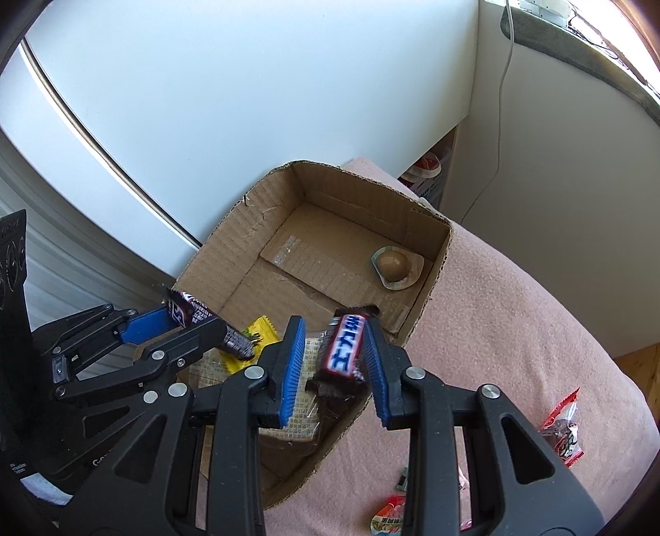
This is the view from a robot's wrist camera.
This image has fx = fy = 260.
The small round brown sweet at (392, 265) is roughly 2.6 cm across.
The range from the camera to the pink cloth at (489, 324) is 18.5 cm.
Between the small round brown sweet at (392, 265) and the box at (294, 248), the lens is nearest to the small round brown sweet.
